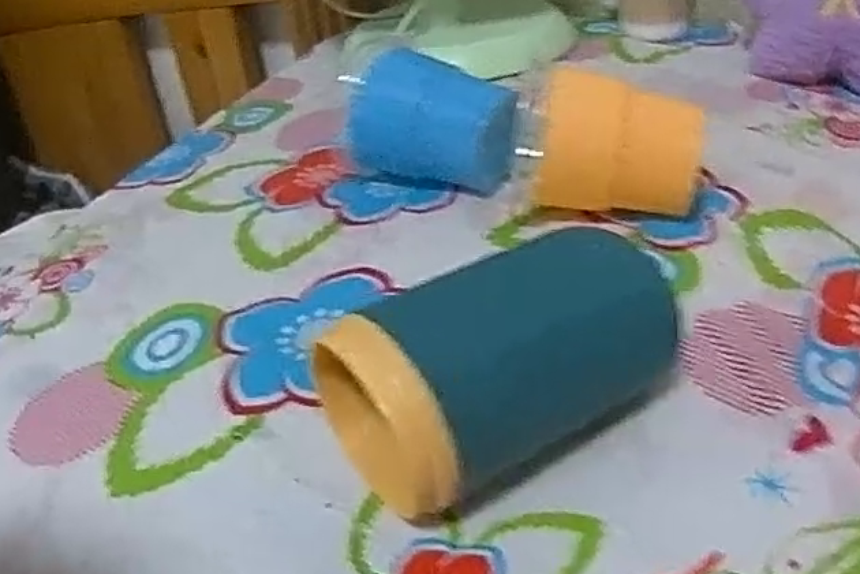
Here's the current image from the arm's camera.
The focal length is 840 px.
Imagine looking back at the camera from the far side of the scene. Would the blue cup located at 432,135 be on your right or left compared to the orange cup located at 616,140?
right
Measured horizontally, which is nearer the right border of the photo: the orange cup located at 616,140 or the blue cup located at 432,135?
the orange cup
